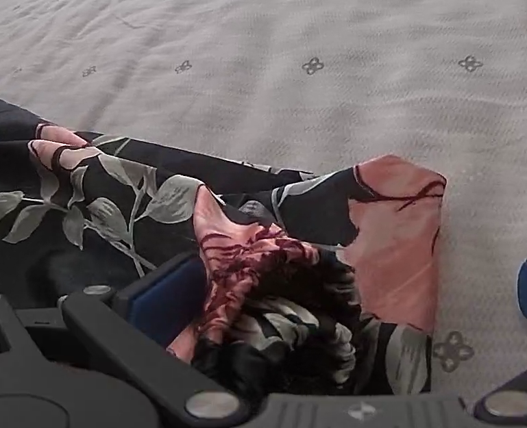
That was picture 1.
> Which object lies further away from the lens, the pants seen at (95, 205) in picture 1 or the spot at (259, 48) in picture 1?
The spot at (259, 48) in picture 1
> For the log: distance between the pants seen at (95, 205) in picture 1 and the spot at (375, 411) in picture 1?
153 mm
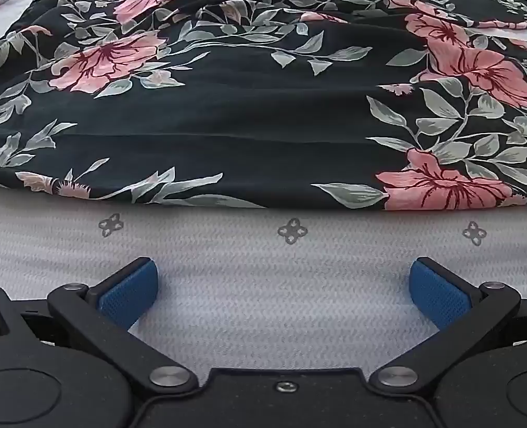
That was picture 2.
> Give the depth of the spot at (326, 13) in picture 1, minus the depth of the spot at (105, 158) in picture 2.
106 mm
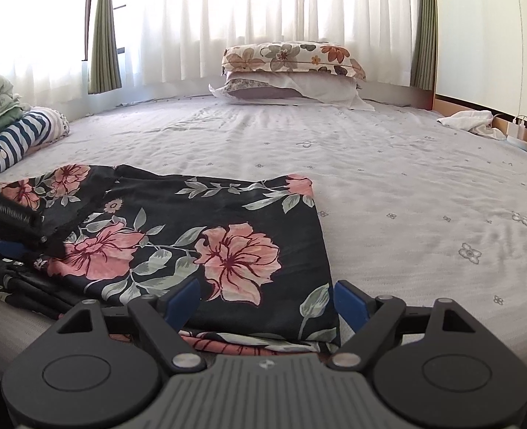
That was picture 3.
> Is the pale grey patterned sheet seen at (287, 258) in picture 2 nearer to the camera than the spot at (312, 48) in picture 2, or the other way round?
The pale grey patterned sheet seen at (287, 258) in picture 2
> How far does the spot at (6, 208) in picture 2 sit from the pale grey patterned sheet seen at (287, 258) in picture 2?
153 mm
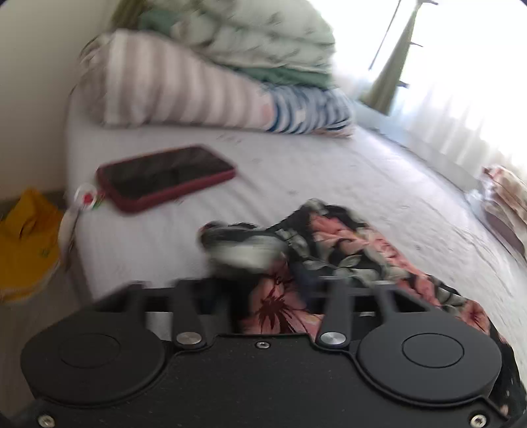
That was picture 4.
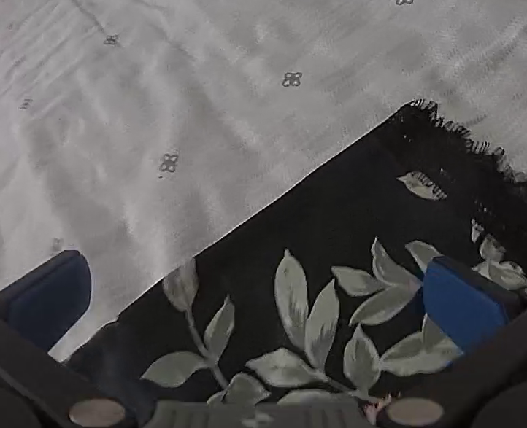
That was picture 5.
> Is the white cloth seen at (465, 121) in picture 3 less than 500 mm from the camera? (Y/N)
N
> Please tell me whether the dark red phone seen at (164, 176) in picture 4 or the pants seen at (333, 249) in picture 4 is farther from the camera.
The dark red phone
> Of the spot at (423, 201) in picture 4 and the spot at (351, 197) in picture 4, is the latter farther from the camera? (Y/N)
N
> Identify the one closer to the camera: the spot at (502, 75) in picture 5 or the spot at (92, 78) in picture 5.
The spot at (502, 75) in picture 5
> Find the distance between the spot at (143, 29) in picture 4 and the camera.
448 mm
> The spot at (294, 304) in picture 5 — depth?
229 mm
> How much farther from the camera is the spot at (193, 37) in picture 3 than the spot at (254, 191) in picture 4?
1151 mm
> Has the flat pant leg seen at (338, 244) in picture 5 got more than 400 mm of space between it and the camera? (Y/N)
N
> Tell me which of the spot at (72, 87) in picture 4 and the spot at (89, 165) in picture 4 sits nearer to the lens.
The spot at (89, 165) in picture 4
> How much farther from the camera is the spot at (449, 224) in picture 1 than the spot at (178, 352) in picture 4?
122 mm
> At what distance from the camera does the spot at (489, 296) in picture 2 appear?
82 mm
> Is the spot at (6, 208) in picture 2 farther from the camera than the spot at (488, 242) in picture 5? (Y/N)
N
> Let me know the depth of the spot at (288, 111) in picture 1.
243 mm
